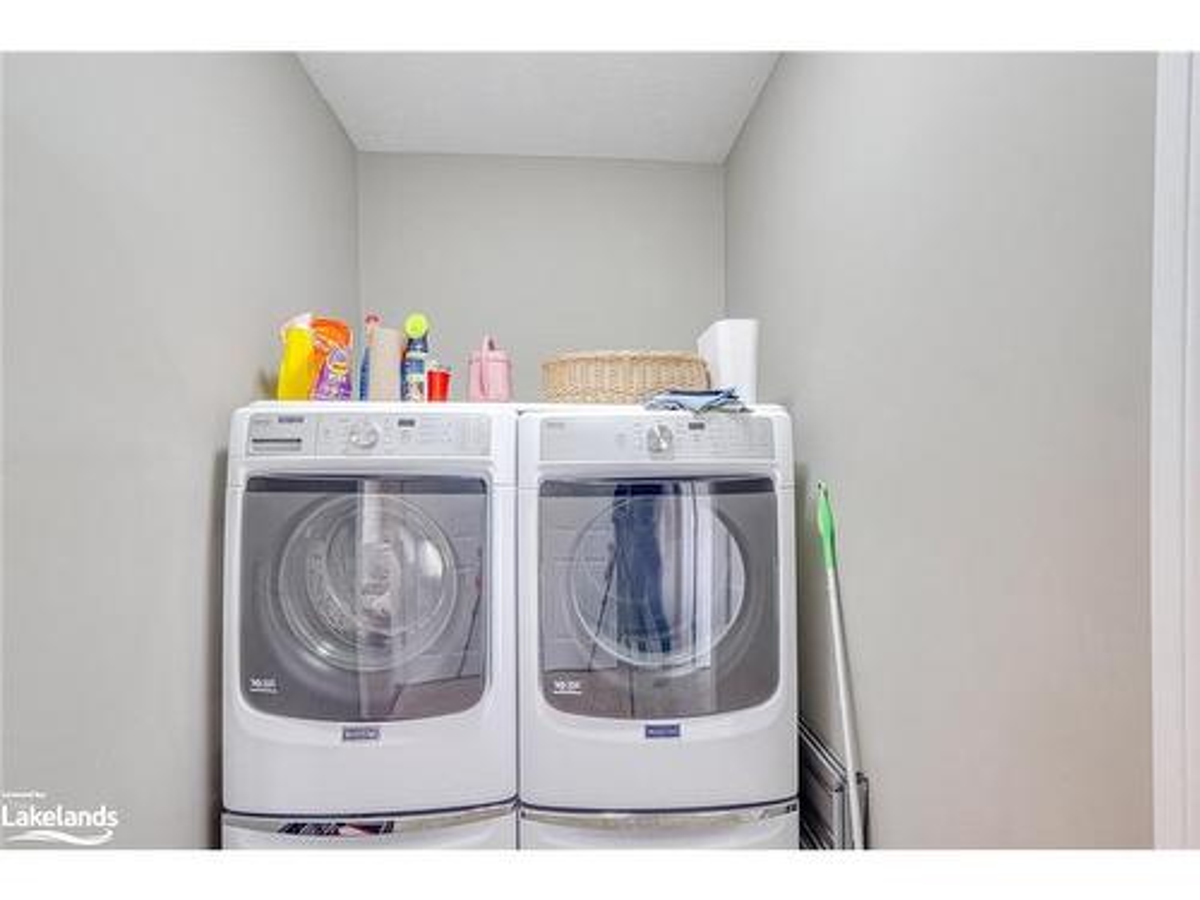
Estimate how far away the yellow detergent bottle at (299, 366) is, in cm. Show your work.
Edge pixels: (302, 324), (293, 400)
Actual size ≈ 18.3 cm
Size in the image = √((302 − 293)² + (400 − 324)²) = 77 px
Focal length ≈ 650 px
Depth = focal length × actual size / size in the image = 650 × 18.3 / 77 = 154.5 cm
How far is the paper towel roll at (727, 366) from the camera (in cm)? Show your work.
Edge pixels: (747, 318), (747, 404)
Actual size ≈ 22.3 cm
Size in the image = 404 − 318 = 86 px
Depth = focal length × actual size / size in the image = 650 × 22.3 / 86 = 168.5 cm
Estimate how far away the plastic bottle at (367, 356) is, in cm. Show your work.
Edge pixels: (372, 312), (363, 400)
Actual size ≈ 23.6 cm
Size in the image = √((372 − 363)² + (400 − 312)²) = 88 px
Depth = focal length × actual size / size in the image = 650 × 23.6 / 88 = 174.3 cm
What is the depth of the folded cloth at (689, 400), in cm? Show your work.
Edge pixels: (642, 402), (745, 402)
Actual size ≈ 22.8 cm
Size in the image = 745 − 642 = 103 px
Depth = focal length × actual size / size in the image = 650 × 22.8 / 103 = 143.9 cm
